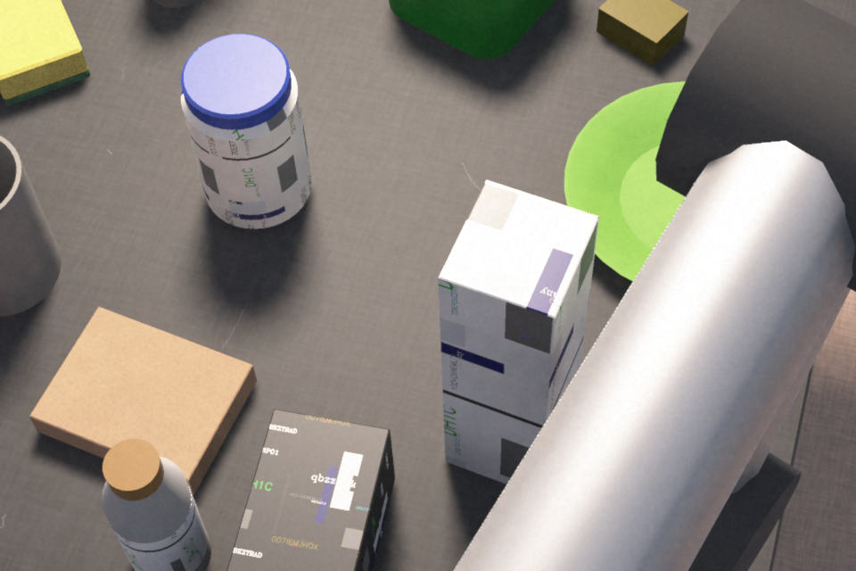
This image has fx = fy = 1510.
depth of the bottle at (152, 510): 80.4 cm
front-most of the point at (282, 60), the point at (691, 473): the point at (691, 473)
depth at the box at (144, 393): 93.0 cm
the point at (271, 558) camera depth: 82.2 cm
